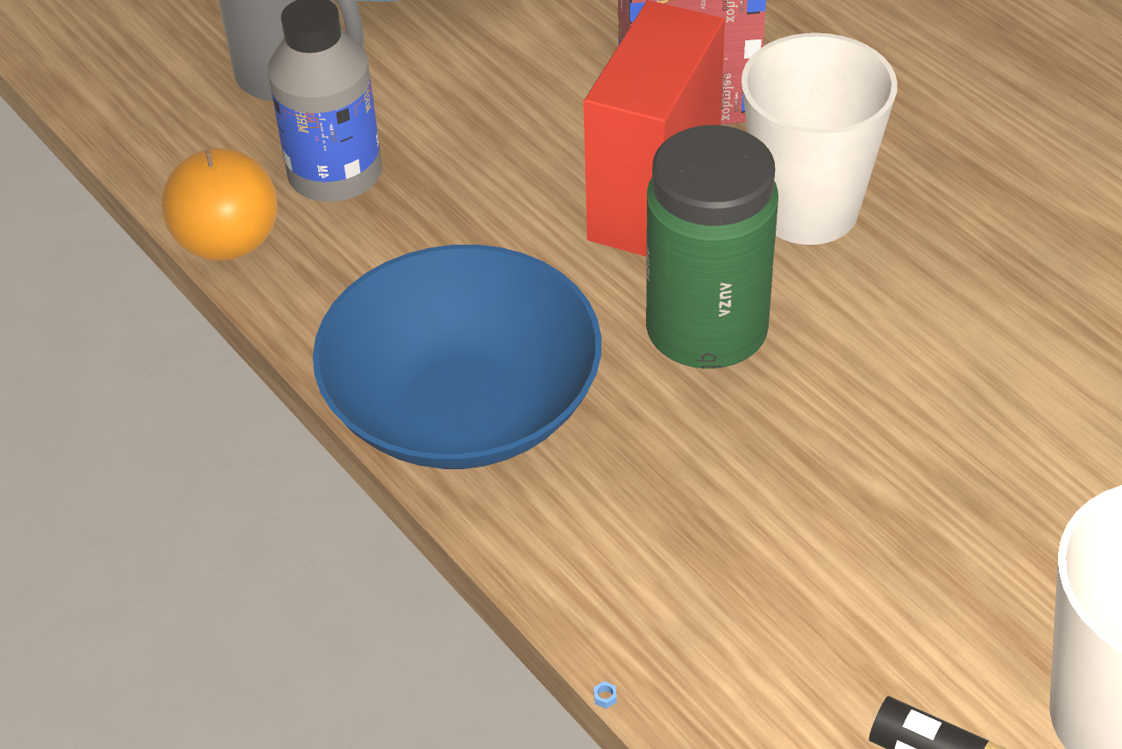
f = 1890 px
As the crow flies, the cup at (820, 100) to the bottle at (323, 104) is 0.264m.
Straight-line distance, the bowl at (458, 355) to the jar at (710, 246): 0.154m.
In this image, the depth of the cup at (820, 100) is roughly 1.014m.
